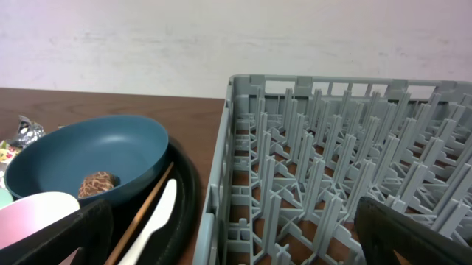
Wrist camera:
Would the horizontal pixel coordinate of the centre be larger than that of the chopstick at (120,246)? yes
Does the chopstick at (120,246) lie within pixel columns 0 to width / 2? yes
